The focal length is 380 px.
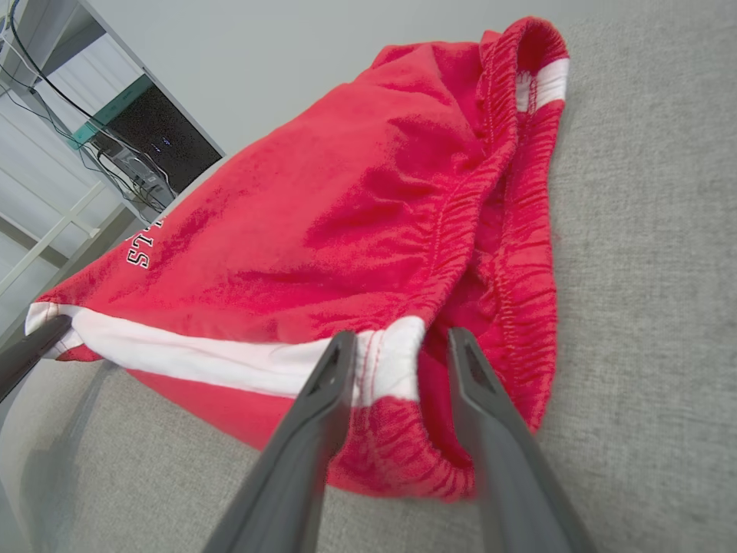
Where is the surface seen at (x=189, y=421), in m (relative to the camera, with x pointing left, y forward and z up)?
(0.094, 0.199, -0.076)

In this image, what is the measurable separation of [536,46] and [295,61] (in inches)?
26.39

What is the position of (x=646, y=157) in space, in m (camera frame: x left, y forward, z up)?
(-0.099, 0.131, 0.043)

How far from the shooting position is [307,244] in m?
0.160

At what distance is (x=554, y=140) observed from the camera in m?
0.159

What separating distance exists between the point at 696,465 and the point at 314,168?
165 mm

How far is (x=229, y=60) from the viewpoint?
0.804 m

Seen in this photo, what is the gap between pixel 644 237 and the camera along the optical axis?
4.37 inches

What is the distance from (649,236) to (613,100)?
8.7 cm

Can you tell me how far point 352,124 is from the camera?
0.581 ft

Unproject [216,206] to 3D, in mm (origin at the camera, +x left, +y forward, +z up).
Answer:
(82, 214, 37)

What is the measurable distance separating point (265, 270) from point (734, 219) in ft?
0.544

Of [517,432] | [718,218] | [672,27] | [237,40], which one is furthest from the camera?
[237,40]

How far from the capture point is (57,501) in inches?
9.41

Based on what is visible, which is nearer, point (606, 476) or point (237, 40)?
point (606, 476)

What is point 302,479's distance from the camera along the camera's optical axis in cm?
6.6

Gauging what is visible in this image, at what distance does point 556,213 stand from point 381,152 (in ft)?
0.236

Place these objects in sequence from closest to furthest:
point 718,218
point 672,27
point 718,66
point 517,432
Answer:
point 517,432, point 718,218, point 718,66, point 672,27

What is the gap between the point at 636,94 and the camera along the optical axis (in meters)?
0.157

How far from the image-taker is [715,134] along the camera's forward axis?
0.121m

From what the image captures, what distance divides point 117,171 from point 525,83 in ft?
5.559

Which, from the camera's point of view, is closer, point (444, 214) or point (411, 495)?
point (411, 495)

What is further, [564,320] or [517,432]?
[564,320]
